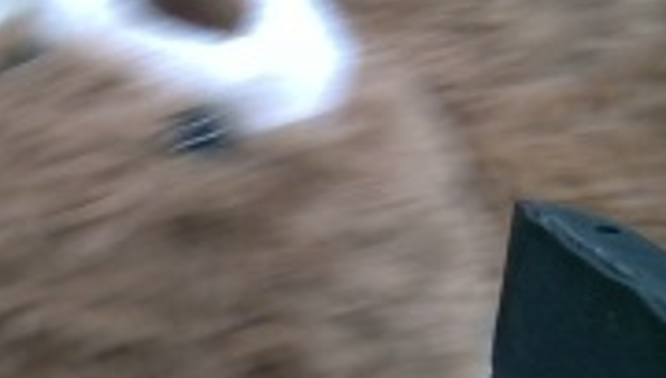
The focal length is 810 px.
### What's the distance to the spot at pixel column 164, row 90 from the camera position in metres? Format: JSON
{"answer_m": 0.15}

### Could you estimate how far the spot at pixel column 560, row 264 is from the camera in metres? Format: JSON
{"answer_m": 0.09}

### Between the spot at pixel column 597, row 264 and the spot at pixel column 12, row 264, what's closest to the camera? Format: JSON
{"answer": "spot at pixel column 597, row 264"}

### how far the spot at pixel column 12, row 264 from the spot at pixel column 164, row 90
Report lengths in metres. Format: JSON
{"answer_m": 0.04}

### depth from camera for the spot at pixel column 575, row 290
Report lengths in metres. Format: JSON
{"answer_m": 0.09}

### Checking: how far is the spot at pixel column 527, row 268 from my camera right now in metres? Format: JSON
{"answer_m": 0.10}

